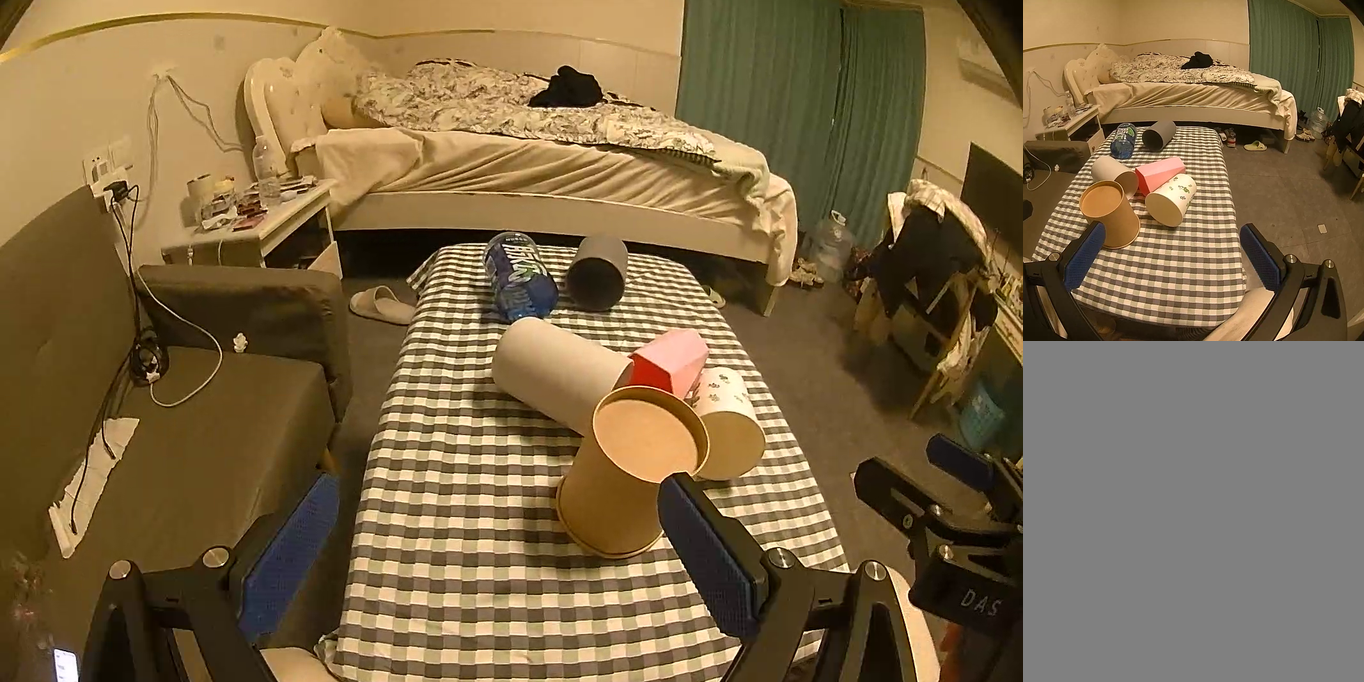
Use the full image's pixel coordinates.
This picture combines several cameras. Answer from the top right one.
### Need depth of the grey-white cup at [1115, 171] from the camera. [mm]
289 millimeters.

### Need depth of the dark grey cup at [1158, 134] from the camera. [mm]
439 millimeters.

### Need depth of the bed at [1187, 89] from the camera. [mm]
1143 millimeters.

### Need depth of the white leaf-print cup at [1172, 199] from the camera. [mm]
240 millimeters.

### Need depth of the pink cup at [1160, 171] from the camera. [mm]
308 millimeters.

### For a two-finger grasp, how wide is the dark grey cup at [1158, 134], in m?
0.067 meters.

